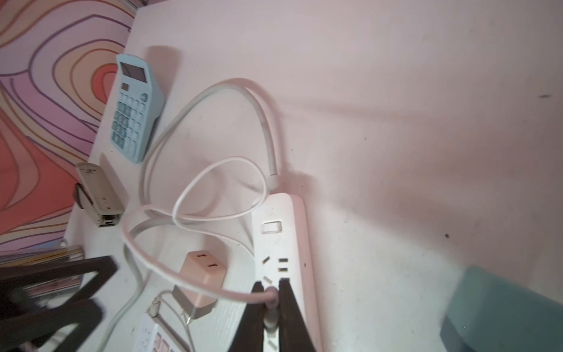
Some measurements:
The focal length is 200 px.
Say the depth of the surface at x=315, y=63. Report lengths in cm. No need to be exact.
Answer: Close to 20 centimeters.
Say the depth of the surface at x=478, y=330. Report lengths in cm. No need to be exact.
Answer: Close to 9 centimeters.
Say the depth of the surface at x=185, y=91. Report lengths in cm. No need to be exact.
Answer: Close to 30 centimeters.
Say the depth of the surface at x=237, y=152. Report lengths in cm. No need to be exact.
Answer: Close to 23 centimeters.
